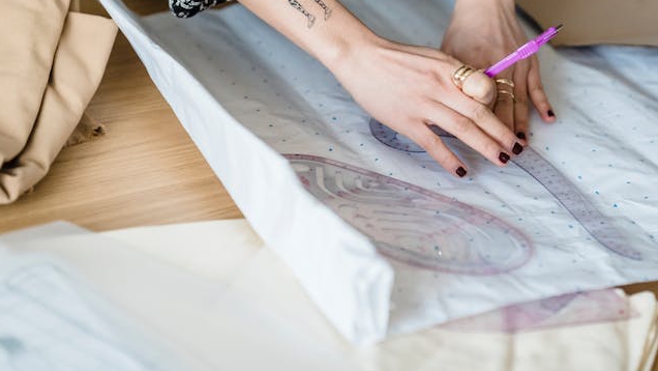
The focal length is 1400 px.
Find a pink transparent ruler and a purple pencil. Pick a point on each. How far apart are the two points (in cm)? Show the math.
Pink transparent ruler: at (549, 183), depth ≈ 123.8 cm
Purple pencil: at (522, 52), depth ≈ 128.7 cm
Difference in the image plane ≈ 11.9 cm
Depth difference = 128.7 − 123.8 = 4.9 cm
Distance = √(difference in the image plane² + depth difference²) = √(11.9² + 4.9²) = 12.9 cm
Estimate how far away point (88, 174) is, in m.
1.24
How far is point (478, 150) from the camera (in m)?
1.24
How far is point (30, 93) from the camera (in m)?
1.22
